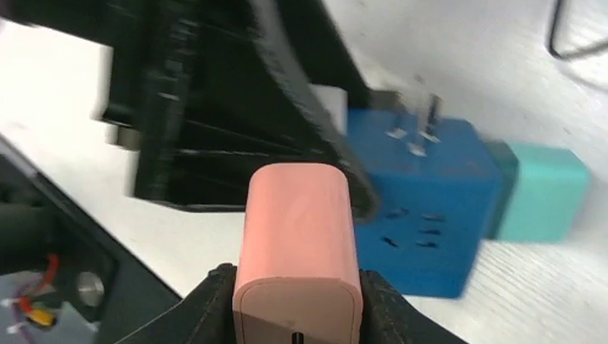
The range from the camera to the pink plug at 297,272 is 10.4 cm.
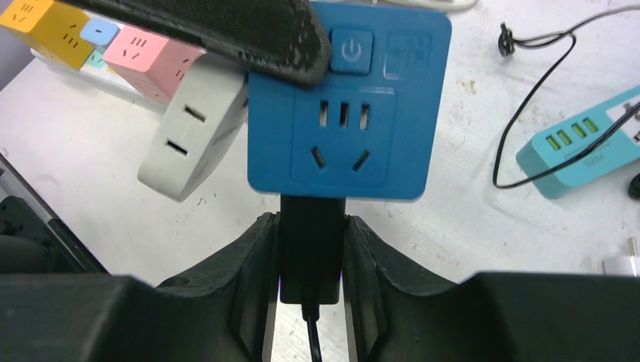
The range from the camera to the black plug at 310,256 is 12.9 cm.
